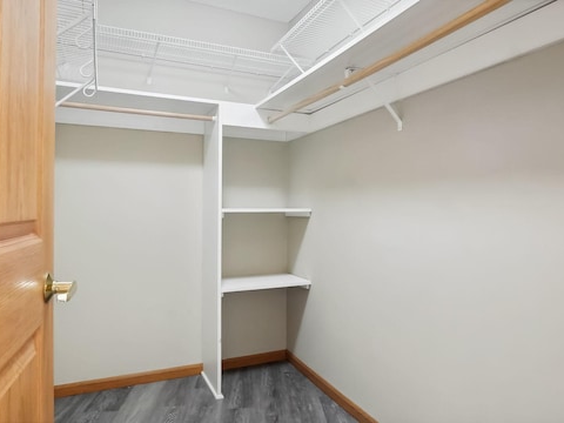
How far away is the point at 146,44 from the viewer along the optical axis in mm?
2636

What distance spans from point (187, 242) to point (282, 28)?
1.87 meters

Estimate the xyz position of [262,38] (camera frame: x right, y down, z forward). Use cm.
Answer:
(-15, -138, 310)

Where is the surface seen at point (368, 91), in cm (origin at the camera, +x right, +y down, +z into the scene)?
(47, -65, 207)

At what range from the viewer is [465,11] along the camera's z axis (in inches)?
49.0

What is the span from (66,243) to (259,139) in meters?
1.54

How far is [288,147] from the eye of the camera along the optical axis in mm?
3191

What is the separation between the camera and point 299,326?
3.02 m

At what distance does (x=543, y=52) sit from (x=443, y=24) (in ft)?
1.13

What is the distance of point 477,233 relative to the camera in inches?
59.0

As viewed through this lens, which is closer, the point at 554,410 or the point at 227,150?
the point at 554,410

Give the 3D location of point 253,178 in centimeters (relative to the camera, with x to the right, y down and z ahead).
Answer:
(-22, -27, 311)

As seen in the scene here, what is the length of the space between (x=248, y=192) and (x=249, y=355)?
4.27 feet

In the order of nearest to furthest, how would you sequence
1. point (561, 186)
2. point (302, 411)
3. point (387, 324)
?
point (561, 186), point (387, 324), point (302, 411)

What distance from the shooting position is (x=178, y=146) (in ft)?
9.51

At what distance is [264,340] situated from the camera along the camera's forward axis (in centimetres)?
317

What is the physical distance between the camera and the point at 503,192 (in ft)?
4.55

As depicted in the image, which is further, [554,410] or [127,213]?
[127,213]

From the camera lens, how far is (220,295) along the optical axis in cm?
251

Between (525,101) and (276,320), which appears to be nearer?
(525,101)

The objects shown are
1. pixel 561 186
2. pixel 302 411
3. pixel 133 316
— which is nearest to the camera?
pixel 561 186

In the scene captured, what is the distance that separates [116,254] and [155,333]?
0.64m

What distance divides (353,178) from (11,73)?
1838mm
